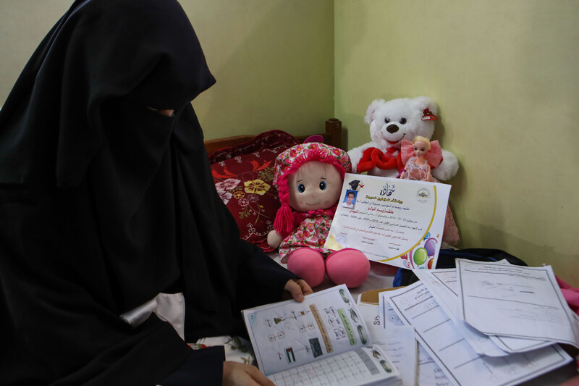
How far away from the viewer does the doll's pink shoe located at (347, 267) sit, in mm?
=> About 1167 mm from the camera.
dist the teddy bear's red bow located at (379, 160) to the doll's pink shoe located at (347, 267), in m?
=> They're about 0.376 m apart.
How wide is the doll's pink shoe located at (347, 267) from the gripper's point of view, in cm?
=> Close to 11.4 cm.
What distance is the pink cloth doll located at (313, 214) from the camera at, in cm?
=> Its depth is about 135.6 cm.
